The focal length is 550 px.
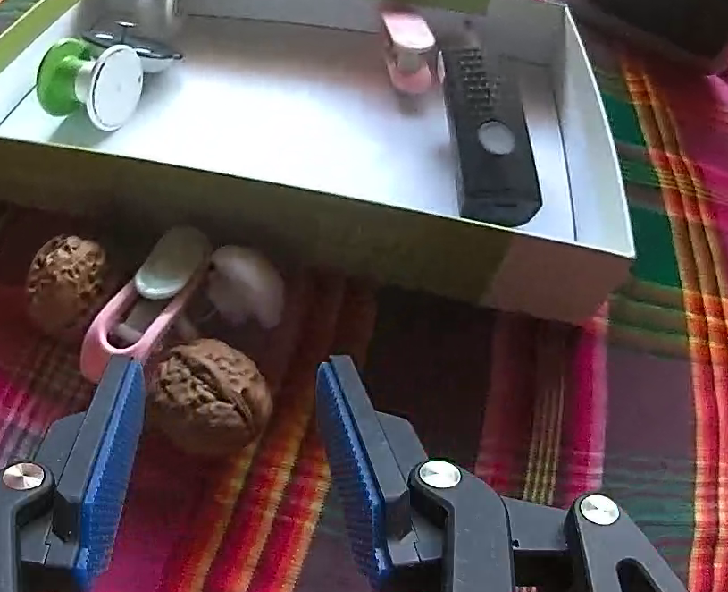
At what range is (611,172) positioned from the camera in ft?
0.530

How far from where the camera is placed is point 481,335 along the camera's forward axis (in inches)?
6.53

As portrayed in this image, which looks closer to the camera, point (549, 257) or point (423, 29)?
point (549, 257)

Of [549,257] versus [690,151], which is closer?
[549,257]

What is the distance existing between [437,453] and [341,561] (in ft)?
0.124

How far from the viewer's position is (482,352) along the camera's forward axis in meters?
0.163

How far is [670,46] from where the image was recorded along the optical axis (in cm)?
25.9

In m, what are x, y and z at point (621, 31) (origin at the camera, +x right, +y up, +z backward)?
(0.159, 0.142, -0.269)

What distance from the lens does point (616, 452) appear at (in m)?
0.149

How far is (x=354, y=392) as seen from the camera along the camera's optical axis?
110 millimetres

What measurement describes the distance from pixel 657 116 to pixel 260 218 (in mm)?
214

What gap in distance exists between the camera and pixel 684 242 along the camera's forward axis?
0.196 metres

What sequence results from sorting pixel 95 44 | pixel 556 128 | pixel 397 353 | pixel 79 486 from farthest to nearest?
pixel 556 128, pixel 95 44, pixel 397 353, pixel 79 486

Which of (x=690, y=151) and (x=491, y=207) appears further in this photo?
(x=690, y=151)

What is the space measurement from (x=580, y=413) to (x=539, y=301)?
0.036 meters

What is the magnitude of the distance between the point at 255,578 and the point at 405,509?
0.202 ft

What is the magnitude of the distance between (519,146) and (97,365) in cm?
14.6

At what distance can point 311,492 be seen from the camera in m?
0.135

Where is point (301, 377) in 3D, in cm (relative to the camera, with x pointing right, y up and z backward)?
(-1.7, -2.3, -15.2)

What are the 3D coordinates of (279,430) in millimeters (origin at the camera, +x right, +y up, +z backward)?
(-21, -36, -143)

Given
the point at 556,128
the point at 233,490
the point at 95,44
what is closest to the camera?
the point at 233,490

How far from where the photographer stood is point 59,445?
0.269 feet

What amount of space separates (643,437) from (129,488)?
14.9 centimetres
